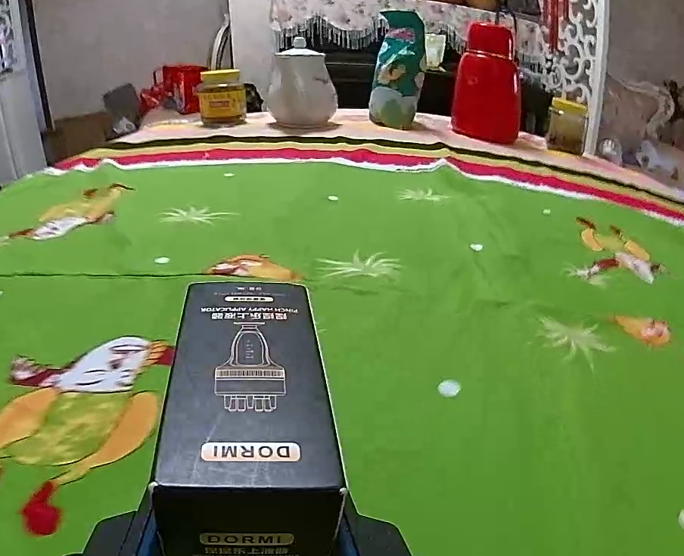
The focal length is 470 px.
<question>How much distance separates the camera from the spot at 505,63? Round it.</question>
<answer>About 0.8m.</answer>
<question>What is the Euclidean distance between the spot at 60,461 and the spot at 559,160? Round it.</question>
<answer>About 0.9m.</answer>
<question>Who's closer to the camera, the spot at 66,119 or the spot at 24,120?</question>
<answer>The spot at 24,120.</answer>
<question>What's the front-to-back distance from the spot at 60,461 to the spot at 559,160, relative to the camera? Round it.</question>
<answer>About 0.6m.</answer>
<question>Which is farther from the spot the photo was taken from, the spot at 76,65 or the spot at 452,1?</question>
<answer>The spot at 76,65.</answer>
